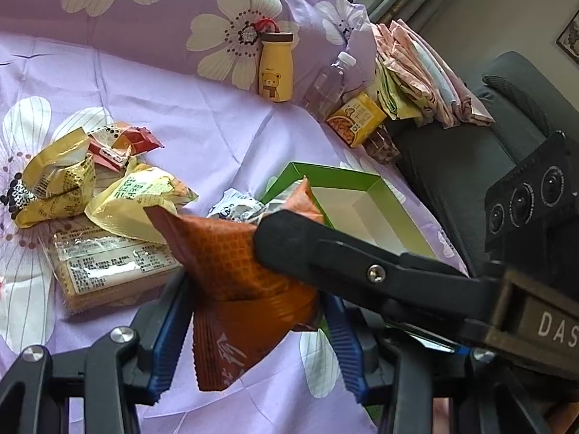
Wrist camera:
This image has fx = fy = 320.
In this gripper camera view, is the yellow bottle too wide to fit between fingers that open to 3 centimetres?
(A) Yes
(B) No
A

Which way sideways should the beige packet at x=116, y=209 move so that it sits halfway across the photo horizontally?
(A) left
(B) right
B

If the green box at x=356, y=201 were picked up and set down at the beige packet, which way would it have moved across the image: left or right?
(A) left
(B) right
A

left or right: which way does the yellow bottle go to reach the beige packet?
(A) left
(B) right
A

